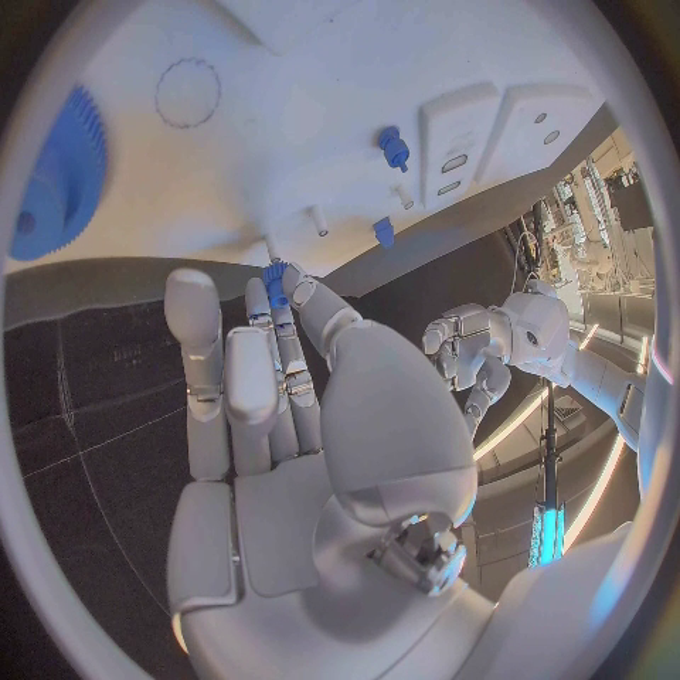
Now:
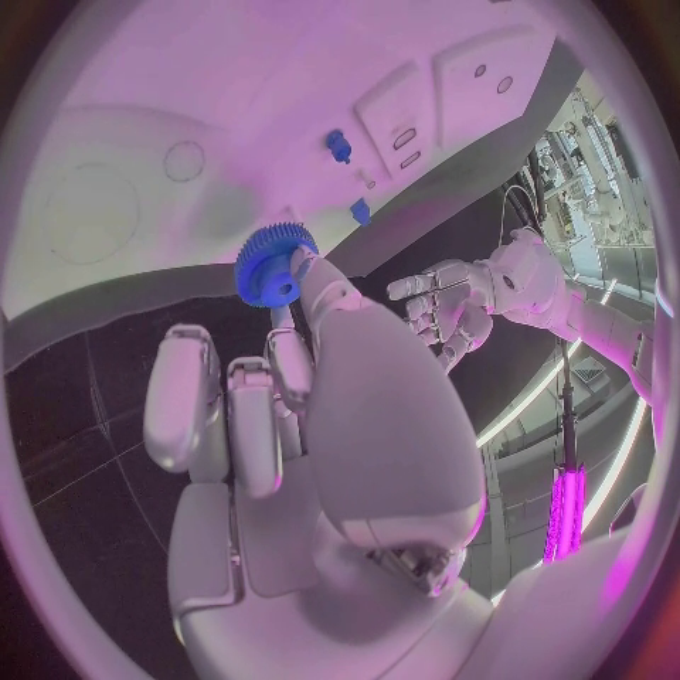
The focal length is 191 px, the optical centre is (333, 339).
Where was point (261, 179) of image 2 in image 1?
[290, 158]
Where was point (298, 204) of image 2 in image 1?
[324, 207]
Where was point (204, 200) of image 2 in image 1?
[205, 167]
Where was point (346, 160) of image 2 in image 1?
[402, 168]
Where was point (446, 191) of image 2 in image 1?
[460, 225]
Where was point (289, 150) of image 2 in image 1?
[336, 131]
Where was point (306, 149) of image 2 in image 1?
[355, 138]
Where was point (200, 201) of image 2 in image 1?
[199, 167]
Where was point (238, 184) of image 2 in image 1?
[258, 157]
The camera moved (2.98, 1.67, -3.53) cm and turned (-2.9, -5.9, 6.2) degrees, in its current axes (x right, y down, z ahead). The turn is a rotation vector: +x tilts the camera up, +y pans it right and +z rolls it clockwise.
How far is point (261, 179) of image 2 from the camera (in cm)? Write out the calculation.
Same point in image 1: (290, 158)
Lens distortion: too large to triangulate
Estimated depth ≈ 11.4 cm
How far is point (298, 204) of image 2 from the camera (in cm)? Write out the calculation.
Same point in image 1: (324, 207)
Lens distortion: too large to triangulate
Estimated depth ≈ 16.5 cm
